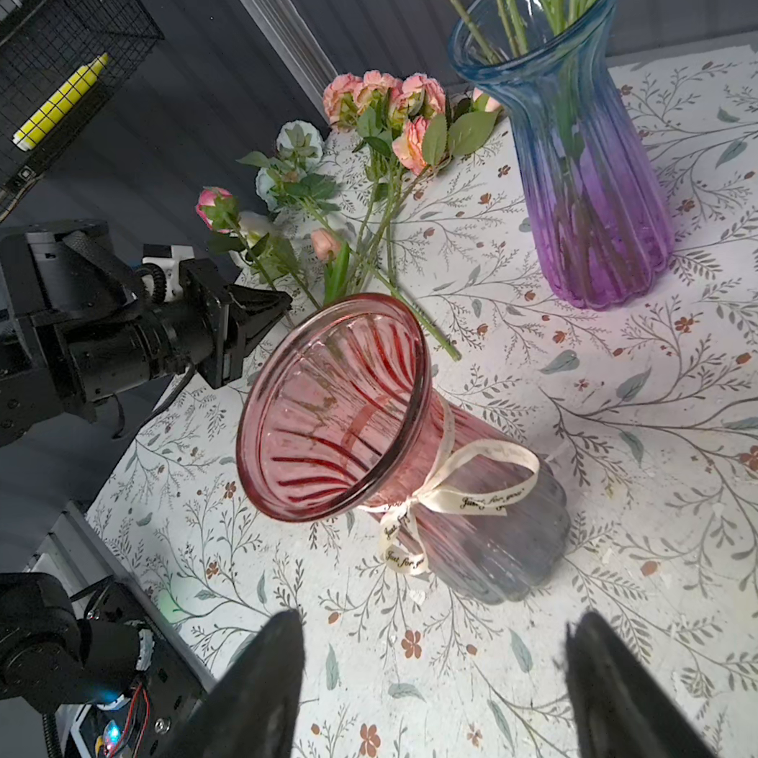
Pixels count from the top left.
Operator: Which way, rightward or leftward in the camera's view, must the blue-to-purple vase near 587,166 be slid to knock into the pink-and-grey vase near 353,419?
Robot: leftward
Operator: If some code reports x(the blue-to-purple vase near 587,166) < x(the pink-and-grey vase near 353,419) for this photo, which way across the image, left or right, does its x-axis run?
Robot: left
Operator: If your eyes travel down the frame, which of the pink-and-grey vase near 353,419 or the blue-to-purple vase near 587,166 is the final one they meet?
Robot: the pink-and-grey vase
